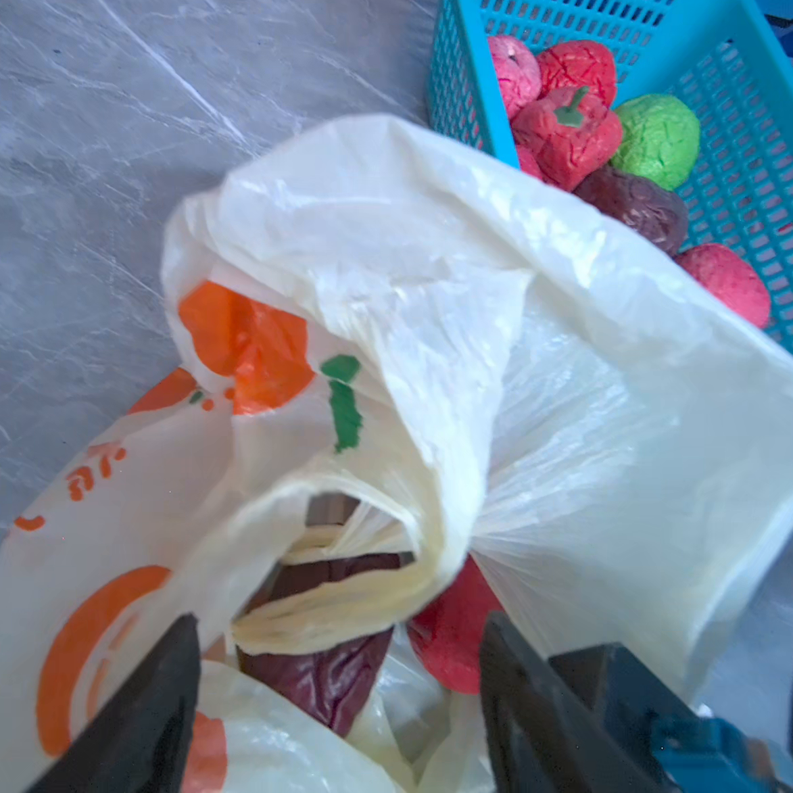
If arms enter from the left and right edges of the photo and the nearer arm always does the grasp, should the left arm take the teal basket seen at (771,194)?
no
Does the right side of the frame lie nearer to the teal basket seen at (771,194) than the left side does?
yes
